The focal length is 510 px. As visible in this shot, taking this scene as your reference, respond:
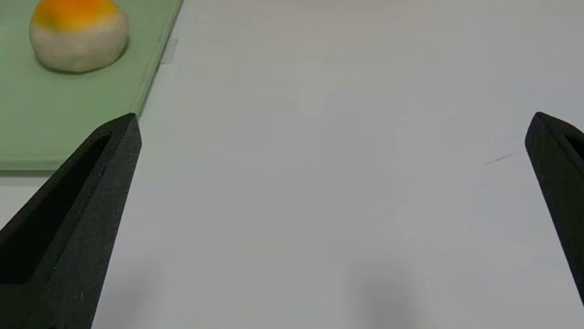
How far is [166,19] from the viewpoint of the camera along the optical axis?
363 millimetres

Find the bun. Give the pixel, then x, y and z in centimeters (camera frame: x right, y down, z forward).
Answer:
(79,30), at (-13.1, -8.3, 30.8)

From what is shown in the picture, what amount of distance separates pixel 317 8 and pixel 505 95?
0.160 metres

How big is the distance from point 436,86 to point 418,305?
0.519 feet

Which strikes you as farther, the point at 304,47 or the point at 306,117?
the point at 304,47

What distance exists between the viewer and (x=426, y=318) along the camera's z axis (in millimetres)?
206

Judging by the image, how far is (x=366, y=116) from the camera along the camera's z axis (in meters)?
0.299

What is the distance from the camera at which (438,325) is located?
20.4 centimetres

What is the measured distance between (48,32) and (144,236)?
16.0 cm

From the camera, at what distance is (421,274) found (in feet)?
0.726

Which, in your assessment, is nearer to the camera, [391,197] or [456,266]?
[456,266]

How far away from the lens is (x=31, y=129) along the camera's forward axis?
11.25 inches

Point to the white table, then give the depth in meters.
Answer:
[377,100], 0.309 meters

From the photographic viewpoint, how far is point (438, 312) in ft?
0.682

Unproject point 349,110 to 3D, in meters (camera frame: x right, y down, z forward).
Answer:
(0.034, -0.032, 0.303)

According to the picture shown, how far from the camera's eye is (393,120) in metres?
0.297

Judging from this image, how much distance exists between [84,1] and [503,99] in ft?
0.886

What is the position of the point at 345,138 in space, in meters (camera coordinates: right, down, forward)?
(0.030, -0.015, 0.285)

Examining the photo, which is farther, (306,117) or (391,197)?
(306,117)
